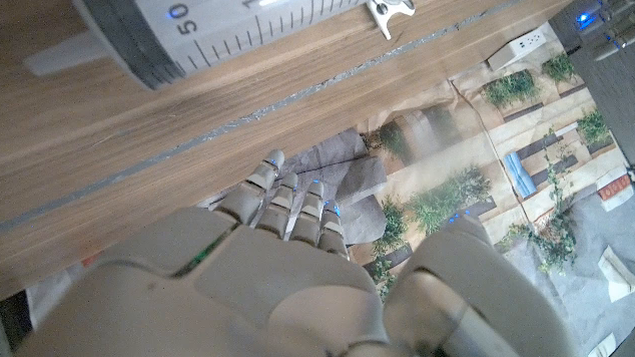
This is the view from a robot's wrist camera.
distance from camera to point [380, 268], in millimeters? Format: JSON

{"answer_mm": 516}

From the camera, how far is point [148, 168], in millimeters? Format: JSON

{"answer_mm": 273}

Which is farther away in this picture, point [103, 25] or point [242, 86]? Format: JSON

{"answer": "point [242, 86]"}

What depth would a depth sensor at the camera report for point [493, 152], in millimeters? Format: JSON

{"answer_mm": 623}

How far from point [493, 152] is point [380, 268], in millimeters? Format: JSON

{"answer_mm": 447}

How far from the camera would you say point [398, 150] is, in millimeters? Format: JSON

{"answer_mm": 584}

